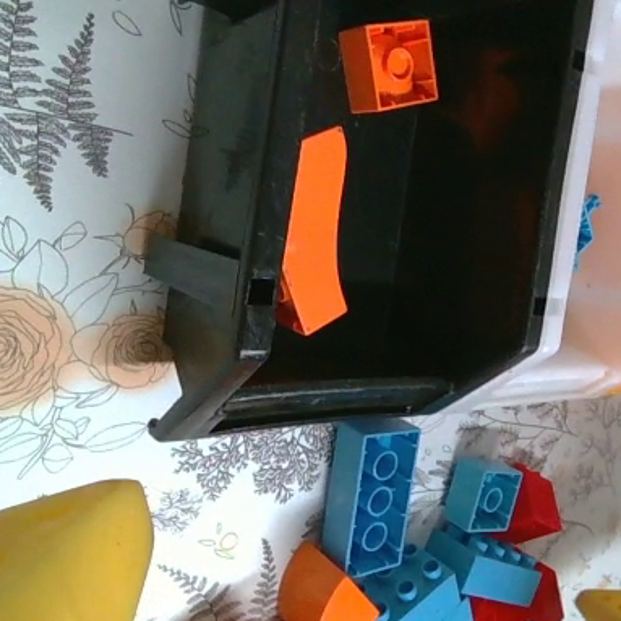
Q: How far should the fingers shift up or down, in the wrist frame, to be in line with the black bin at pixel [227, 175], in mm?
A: 17 millimetres up
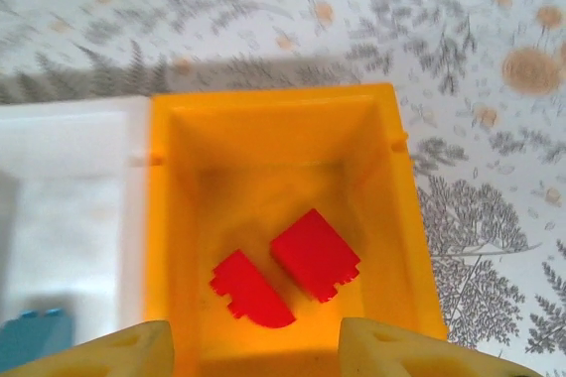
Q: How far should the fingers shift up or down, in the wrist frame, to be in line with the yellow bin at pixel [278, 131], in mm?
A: 12 millimetres up
